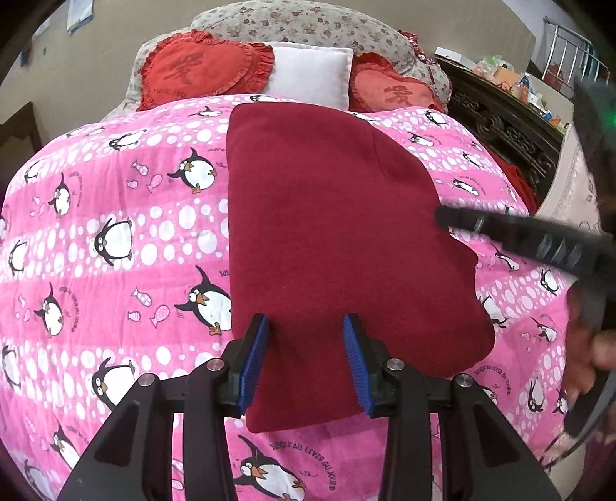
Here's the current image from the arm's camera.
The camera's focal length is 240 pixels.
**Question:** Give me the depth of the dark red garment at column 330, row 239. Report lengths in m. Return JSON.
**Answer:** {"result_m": 0.141}

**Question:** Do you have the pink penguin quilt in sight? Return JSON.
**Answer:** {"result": true}

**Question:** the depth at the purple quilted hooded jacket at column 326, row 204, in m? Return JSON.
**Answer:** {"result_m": null}

